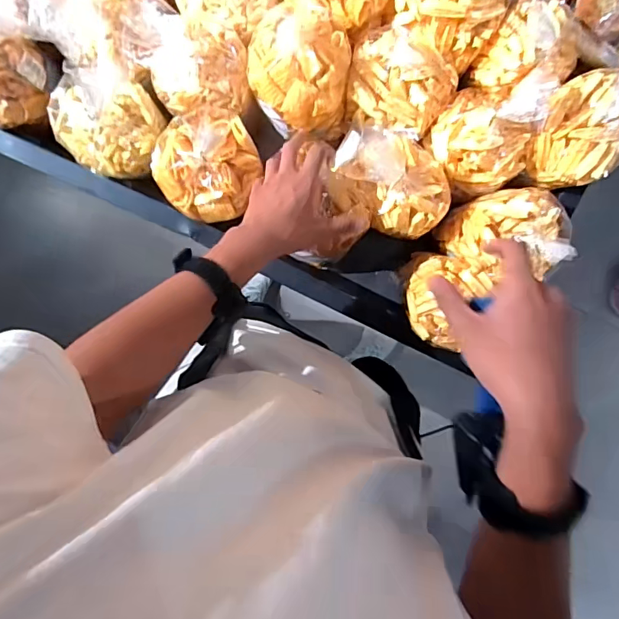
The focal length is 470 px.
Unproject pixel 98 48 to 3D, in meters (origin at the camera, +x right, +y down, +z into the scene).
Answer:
(-0.257, -0.318, 0.583)

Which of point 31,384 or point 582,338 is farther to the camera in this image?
point 582,338

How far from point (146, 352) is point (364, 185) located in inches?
13.75

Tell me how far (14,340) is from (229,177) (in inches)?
13.83

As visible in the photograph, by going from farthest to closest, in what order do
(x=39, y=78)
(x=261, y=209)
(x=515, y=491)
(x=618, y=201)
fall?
1. (x=618, y=201)
2. (x=39, y=78)
3. (x=261, y=209)
4. (x=515, y=491)

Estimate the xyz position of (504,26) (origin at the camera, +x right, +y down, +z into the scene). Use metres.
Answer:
(0.233, -0.337, 0.566)

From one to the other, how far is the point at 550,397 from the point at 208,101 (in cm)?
51.1

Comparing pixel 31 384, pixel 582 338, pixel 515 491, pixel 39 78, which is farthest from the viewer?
pixel 582 338

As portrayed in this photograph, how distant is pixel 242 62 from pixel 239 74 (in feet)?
0.04

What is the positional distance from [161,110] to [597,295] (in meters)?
1.53

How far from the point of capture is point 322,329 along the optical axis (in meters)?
1.43

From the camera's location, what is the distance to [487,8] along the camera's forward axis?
542mm

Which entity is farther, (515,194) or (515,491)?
(515,194)

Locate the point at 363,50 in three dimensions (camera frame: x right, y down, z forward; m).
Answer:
(0.065, -0.310, 0.569)

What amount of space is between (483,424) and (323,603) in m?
0.23

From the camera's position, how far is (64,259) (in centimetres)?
149.4

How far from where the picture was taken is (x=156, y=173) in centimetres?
57.1

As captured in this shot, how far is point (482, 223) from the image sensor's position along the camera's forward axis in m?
0.59

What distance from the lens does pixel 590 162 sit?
573mm

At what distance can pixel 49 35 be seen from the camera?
53.0 centimetres

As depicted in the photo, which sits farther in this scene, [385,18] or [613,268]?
[613,268]

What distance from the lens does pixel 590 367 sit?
70.58 inches

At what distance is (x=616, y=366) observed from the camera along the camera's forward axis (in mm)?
1684
